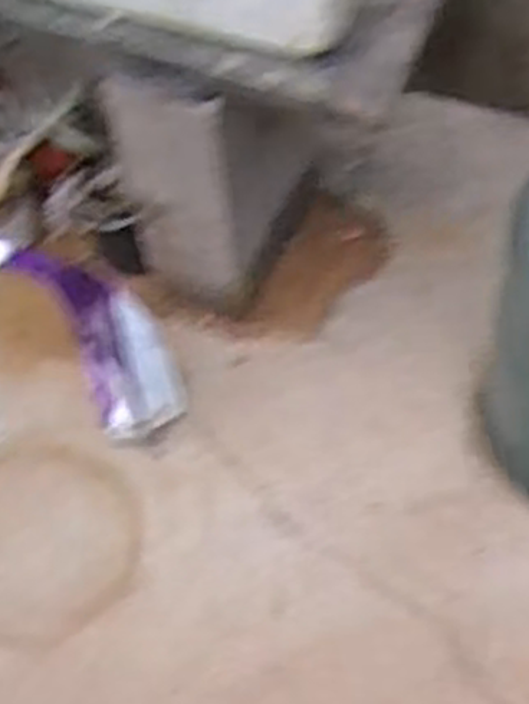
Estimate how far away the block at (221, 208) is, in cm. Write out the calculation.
Endpoints: (220, 95), (220, 313)
Physical size: about 24.1 cm
Size in pixels = 313 - 95 = 218 px
Focal length: about 1110 px
Depth = focal length * physical size / size in pixels = 1110 * 24.1 / 218 = 122.7 cm
